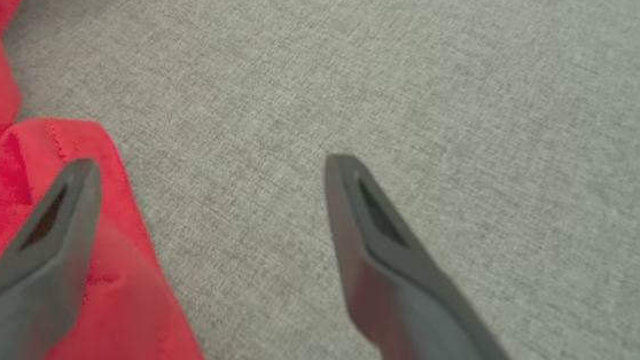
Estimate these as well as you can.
Prompt: How far off is the spot at pixel (481,141) from whoever took this picture? A rough figure will do. Spell it out.
Response: Eight inches.

Prompt: How far into the scene is the spot at pixel (56,283), counting from the camera? A rough figure will do. Spell it out.
Response: Three inches.

Prompt: What distance is the spot at pixel (624,247) from the camera at? A rough figure will do. Spell it out.
Response: Seven inches.

